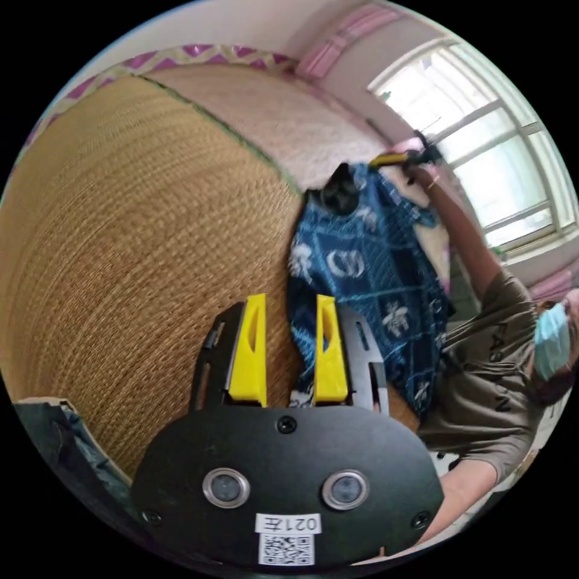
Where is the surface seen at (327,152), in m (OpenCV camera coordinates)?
(0.093, -0.388, 0.364)

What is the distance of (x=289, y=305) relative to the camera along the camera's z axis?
199 mm

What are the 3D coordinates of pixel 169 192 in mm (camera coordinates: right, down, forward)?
(-156, -126, 153)

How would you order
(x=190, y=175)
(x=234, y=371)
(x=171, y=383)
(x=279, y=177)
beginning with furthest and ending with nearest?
(x=279, y=177) → (x=190, y=175) → (x=171, y=383) → (x=234, y=371)

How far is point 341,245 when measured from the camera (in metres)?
0.25

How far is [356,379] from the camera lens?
66mm

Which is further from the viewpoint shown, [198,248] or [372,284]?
[372,284]

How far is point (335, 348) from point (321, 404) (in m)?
0.03

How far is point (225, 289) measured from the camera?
168 millimetres

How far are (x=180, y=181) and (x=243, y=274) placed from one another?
0.516ft

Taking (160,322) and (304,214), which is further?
(304,214)

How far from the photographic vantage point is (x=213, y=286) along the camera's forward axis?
16.3cm

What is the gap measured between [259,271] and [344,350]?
139 mm

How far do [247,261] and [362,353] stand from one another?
0.509 ft

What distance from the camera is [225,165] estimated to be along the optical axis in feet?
0.65

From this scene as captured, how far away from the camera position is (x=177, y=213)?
0.508 ft

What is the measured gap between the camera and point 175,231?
0.15 m

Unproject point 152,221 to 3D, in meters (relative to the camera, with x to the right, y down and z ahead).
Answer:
(-0.161, -0.081, 0.140)

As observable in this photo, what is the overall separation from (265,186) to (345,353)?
0.25 meters

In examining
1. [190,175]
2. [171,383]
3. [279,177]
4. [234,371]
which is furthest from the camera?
[279,177]

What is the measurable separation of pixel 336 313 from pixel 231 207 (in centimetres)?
18.3

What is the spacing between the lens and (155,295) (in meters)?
0.13

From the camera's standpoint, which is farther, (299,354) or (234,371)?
(299,354)
